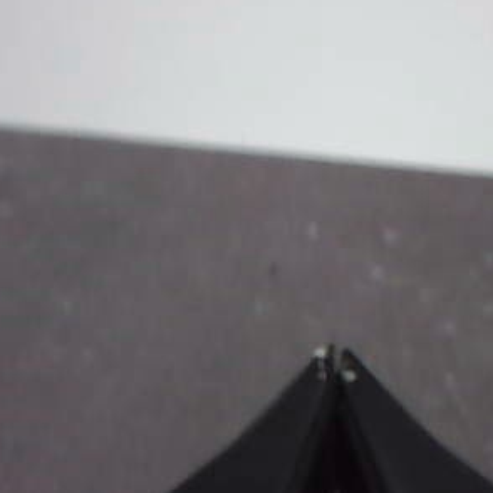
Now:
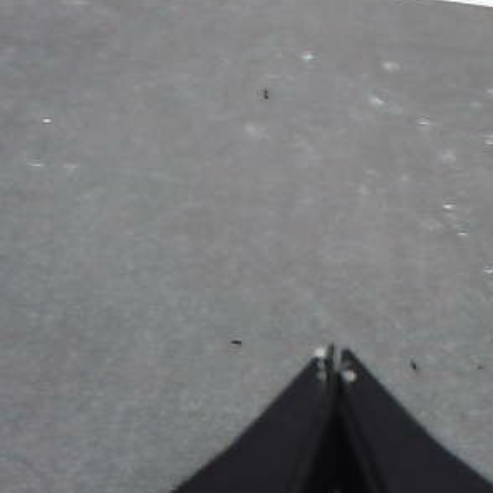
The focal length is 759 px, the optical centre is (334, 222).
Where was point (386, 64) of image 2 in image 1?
[387, 236]
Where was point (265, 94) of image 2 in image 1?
[273, 271]
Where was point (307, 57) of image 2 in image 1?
[312, 232]
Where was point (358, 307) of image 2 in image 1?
hidden
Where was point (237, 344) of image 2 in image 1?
out of view
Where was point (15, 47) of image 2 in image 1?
[40, 234]
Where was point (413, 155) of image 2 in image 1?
[414, 327]
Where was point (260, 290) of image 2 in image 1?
hidden
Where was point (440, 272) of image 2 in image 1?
hidden
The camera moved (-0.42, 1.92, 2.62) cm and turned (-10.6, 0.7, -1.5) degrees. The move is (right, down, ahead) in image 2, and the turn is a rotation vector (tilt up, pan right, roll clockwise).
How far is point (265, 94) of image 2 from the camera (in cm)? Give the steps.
In image 1: (273, 271)
Lens distortion: small
With the camera's turn undone = (273, 271) rotated by (10.6, -0.7, 1.5) degrees = (264, 128)
Disparity in y = 128 − 94 = 34 px
Pixels from centre = 128 − 222 = -94 px
Depth = (focal length × move down − pixels from centre × move ahead) / disparity = (759 × 1.92 − (-94) × 2.62) / 34 = (1457.28 − (-246.28)) / 34 = 1703.56 / 34 = 50.1 cm
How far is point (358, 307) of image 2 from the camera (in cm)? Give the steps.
In image 1: hidden, so can't triangulate
Depth by eye ≈ 33.6 cm
